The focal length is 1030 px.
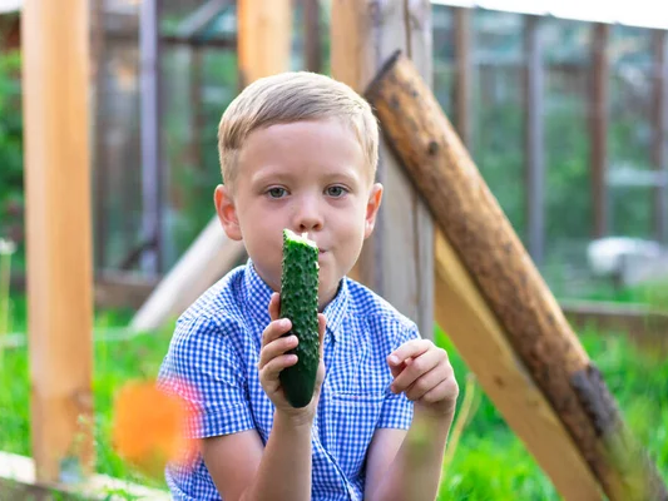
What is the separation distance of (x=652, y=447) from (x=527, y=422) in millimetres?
1080

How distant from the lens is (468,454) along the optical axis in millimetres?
3123

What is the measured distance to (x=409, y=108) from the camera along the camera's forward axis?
6.86 ft

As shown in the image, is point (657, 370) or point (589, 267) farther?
point (589, 267)

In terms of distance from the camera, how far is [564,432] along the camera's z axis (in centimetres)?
231

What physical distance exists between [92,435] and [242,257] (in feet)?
7.85

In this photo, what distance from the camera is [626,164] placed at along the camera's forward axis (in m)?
9.30

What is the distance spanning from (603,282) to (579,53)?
6.43ft

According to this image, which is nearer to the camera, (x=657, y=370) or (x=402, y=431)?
(x=657, y=370)

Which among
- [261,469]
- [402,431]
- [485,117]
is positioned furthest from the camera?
[485,117]

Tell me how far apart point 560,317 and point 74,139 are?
1.36 m

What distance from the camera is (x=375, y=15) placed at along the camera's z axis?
210 cm

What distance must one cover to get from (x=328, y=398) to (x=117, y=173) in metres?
6.81

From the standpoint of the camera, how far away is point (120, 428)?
34.2 inches

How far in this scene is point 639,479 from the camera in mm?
1225

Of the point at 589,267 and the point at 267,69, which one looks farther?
the point at 589,267

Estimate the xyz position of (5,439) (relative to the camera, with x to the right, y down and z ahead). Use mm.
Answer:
(-1065, 612, 3337)

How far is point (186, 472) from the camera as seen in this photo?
163 cm

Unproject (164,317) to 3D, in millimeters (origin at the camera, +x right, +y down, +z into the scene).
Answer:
(-798, 316, 4859)

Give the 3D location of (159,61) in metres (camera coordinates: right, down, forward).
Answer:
(-1.27, -1.38, 7.52)

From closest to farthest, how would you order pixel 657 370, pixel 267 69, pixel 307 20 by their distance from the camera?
pixel 657 370, pixel 267 69, pixel 307 20

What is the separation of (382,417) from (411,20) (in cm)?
91

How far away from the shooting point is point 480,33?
807 cm
